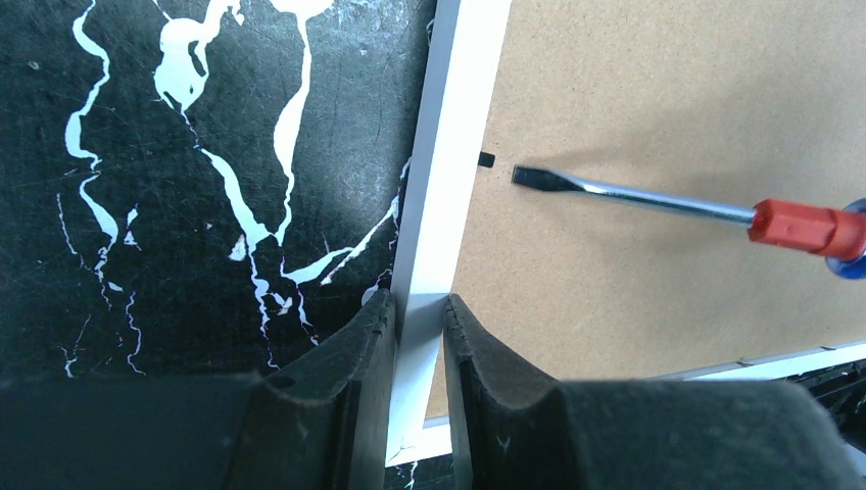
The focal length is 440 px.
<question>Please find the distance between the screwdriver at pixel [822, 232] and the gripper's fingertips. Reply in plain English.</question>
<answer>It's 12.2 cm.</answer>
